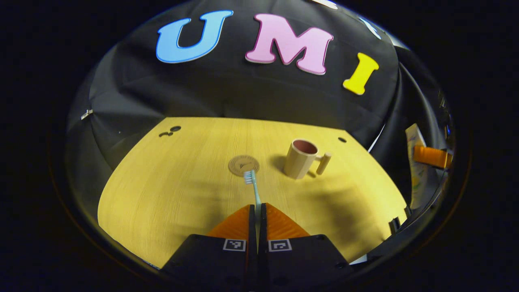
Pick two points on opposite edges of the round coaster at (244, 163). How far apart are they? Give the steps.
Physical size ≈ 9.1 cm
Edges: (229, 169), (257, 160)
Size in the image = √((257 − 229)² + (169 − 160)²) = 29 px
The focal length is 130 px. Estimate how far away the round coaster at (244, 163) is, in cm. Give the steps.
Distance from the camera = focal length × physical size / size in the image = 130 × 9.1 / 29 = 40.8 cm
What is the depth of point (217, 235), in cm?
7.3
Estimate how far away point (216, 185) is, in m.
0.307
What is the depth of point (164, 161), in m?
0.338
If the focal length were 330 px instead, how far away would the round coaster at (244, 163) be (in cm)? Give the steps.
Distance from the camera = focal length × physical size / size in the image = 330 × 9.1 / 29 = 103.6 cm
